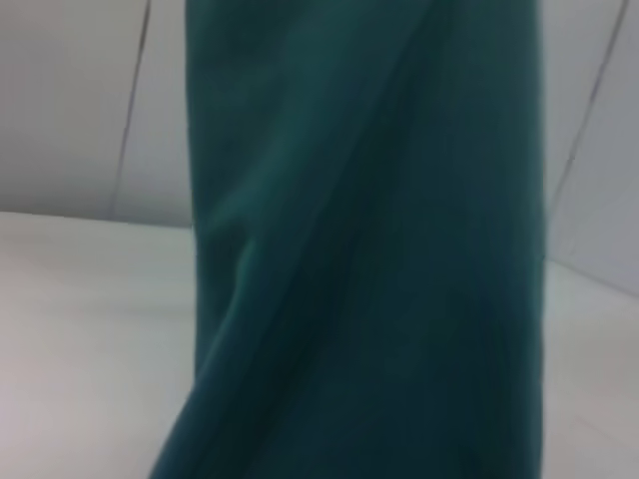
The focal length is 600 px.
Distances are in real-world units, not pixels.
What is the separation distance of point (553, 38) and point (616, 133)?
0.21 meters

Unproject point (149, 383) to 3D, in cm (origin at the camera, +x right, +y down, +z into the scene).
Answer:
(-10.4, 8.3, 35.8)

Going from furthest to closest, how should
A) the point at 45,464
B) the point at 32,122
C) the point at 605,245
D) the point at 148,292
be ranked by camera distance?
the point at 605,245 > the point at 32,122 > the point at 148,292 > the point at 45,464

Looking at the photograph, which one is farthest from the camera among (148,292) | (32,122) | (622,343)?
(622,343)

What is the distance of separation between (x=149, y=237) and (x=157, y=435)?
1.172ft

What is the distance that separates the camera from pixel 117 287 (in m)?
0.48

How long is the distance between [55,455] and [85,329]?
0.14m

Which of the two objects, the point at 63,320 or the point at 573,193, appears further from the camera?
the point at 573,193

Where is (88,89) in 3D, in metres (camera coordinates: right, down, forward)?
(-0.250, -0.161, 0.643)

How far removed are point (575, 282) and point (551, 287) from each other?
3.84 inches

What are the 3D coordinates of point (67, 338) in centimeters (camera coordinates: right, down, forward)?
(-16.1, 6.1, 38.2)

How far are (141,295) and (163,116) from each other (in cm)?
28.8

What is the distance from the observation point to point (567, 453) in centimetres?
43.2

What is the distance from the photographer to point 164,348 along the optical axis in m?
0.41

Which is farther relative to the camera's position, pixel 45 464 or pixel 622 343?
pixel 622 343

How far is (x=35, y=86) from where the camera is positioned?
61.3 centimetres

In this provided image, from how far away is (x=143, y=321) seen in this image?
0.43 meters

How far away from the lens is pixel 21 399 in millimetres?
309

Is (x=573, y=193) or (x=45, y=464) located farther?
(x=573, y=193)

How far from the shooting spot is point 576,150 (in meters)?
1.13

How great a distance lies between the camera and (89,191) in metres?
0.68

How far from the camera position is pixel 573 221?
111.7cm

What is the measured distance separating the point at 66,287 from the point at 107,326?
0.07 metres
